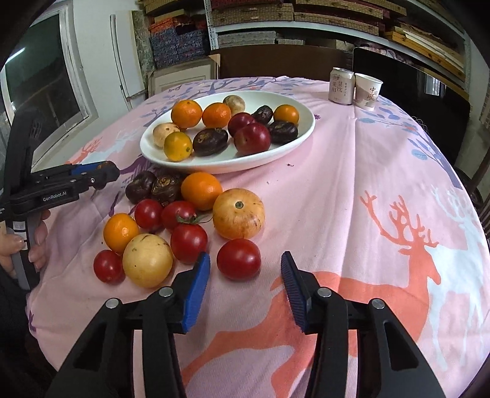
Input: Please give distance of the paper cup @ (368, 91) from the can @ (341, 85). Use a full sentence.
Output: Measured point to point, the paper cup and the can are 2.7 inches apart.
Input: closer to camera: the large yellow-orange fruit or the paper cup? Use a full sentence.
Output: Between the large yellow-orange fruit and the paper cup, the one more in the foreground is the large yellow-orange fruit.
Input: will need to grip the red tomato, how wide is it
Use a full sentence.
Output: The estimated width of the red tomato is 1.2 inches.
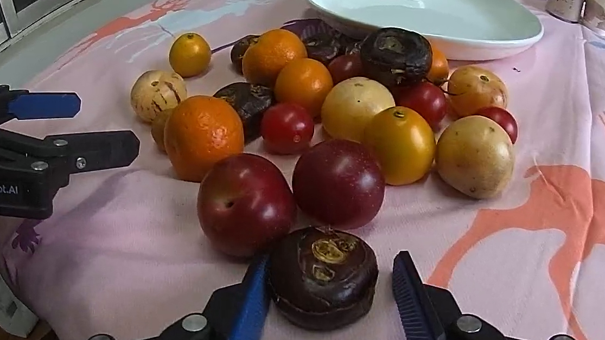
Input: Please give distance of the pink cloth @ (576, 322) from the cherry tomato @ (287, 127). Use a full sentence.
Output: Measured point to point, the pink cloth and the cherry tomato are 6.7 inches apart.
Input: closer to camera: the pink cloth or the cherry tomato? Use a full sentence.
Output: Between the pink cloth and the cherry tomato, the one more in the foreground is the pink cloth.
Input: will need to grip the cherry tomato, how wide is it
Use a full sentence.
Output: The estimated width of the cherry tomato is 1.2 inches.
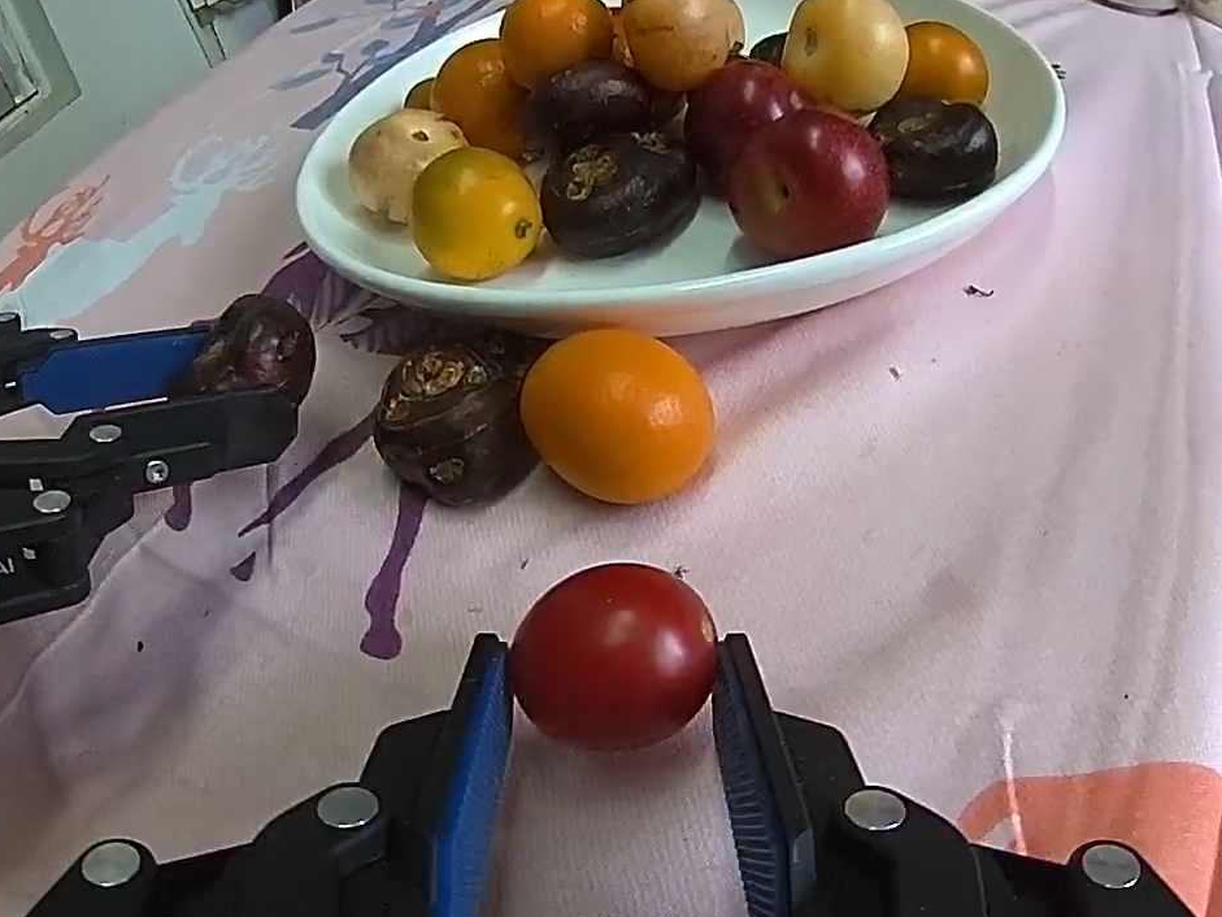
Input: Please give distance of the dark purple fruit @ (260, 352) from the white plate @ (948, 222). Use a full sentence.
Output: Measured point to point, the dark purple fruit and the white plate are 6.3 inches apart.
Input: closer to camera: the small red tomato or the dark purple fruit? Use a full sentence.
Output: Between the small red tomato and the dark purple fruit, the one more in the foreground is the small red tomato.
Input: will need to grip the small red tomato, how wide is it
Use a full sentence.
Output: The estimated width of the small red tomato is 1.2 inches.
